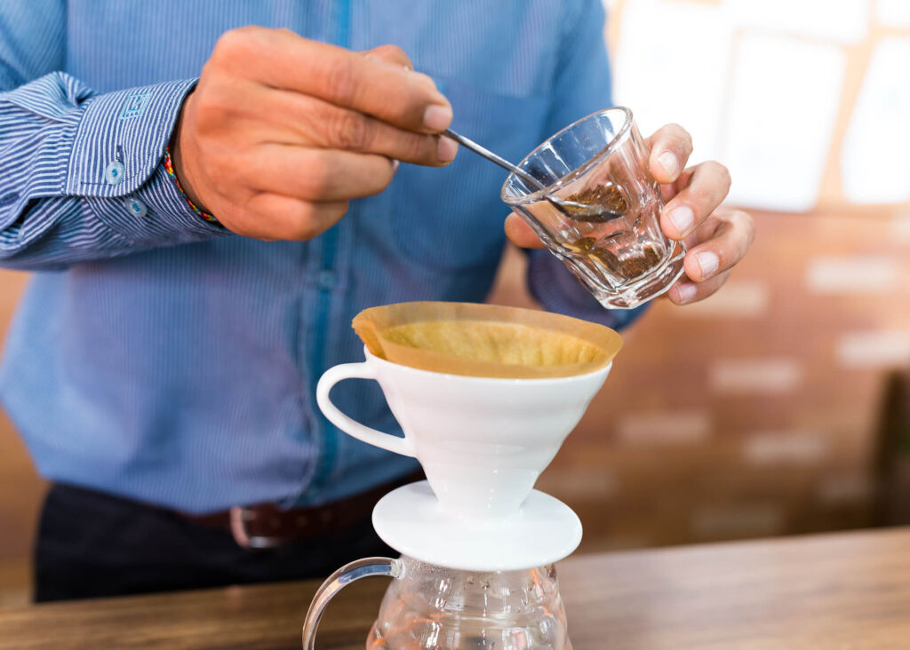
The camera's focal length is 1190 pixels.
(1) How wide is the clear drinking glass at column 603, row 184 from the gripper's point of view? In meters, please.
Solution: 0.064 m
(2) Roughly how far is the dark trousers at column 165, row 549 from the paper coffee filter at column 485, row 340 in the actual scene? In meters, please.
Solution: 0.358 m
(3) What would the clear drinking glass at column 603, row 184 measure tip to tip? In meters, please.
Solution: 0.096 m
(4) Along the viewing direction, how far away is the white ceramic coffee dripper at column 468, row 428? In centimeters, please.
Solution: 50.0 cm
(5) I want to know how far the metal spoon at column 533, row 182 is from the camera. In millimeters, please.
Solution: 601 mm
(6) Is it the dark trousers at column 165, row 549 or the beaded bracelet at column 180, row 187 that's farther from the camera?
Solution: the dark trousers
